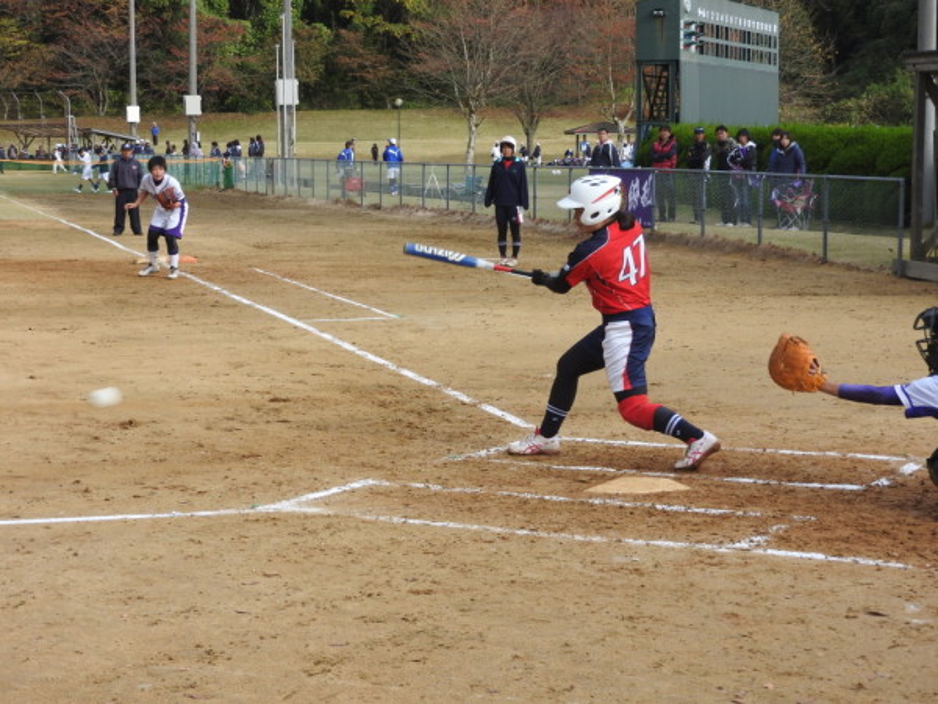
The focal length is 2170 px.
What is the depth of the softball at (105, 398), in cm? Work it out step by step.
Edges: (88, 400), (122, 394)
Actual size ≈ 18.4 cm
Size in the image = √((122 − 88)² + (400 − 394)²) = 35 px
Distance from the camera = focal length × actual size / size in the image = 2170 × 18.4 / 35 = 1140.8 cm
